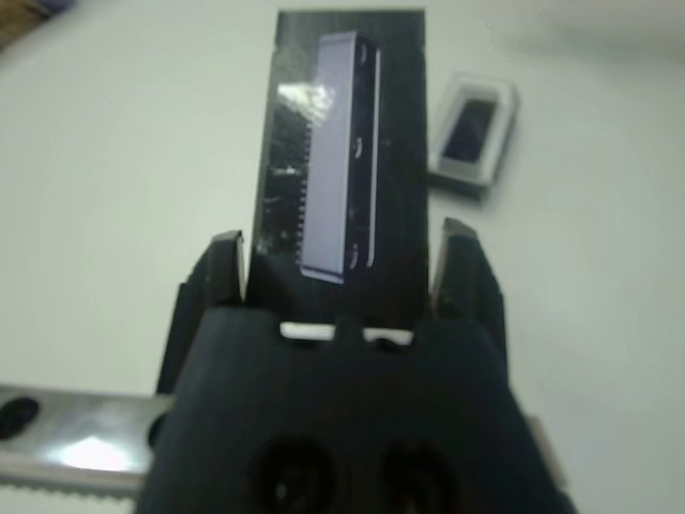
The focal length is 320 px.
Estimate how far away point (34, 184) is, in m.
0.276
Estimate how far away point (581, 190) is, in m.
0.219
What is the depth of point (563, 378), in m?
0.160
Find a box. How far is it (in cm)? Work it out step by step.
Pixel: (340, 240)
Opposite edges: (260, 169), (425, 169)
Apparent size = 425 − 260 = 165 px
Real size ≈ 5.3 cm
Distance = focal length × real size / apparent size = 320 × 5.3 / 165 = 10.3 cm
